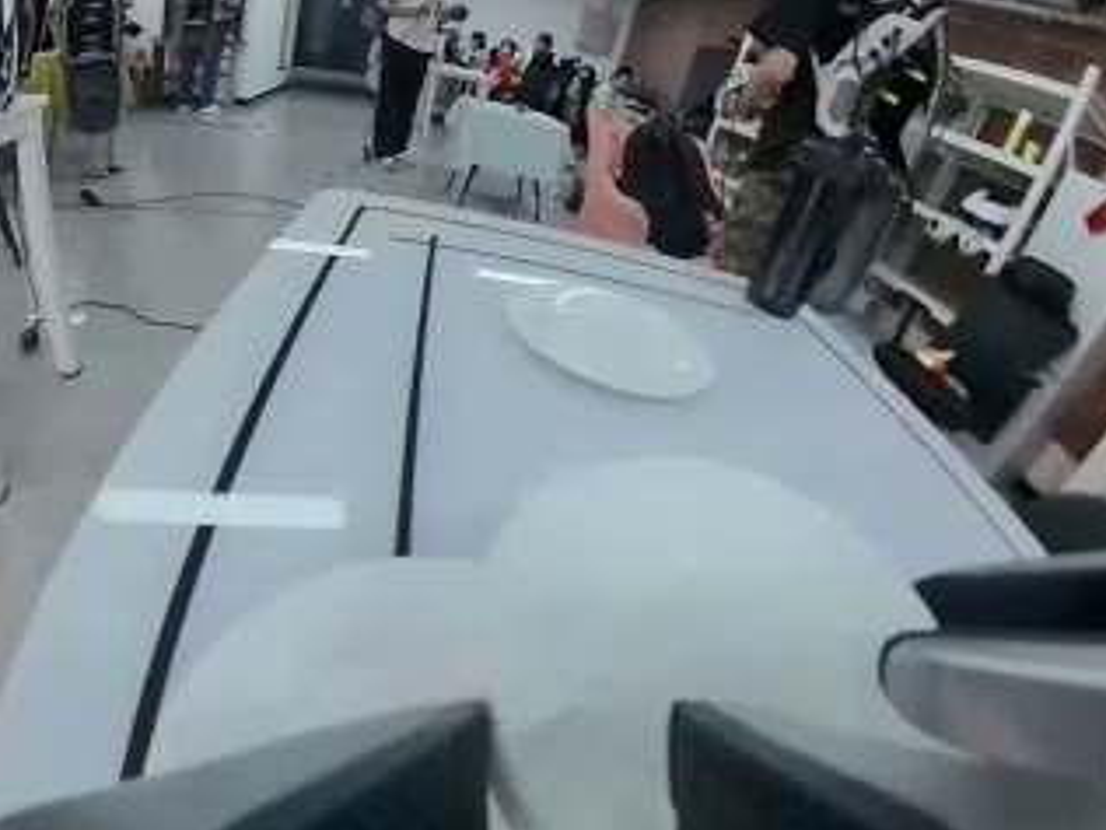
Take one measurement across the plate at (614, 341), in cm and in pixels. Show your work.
Real size ~ 15.3 cm
Edges: (508, 305), (710, 373)
Size in pixels = sqrt((710 - 508)**2 + (373 - 305)**2) = 213 px
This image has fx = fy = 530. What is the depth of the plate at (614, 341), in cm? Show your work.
Depth = focal length * real size / size in pixels = 530 * 15.3 / 213 = 38.1 cm
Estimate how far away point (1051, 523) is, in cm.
59.0
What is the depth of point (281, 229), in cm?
228.6
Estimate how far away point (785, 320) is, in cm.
56.0
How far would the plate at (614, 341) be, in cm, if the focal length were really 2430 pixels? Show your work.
Depth = focal length * real size / size in pixels = 2430 * 15.3 / 213 = 174.5 cm
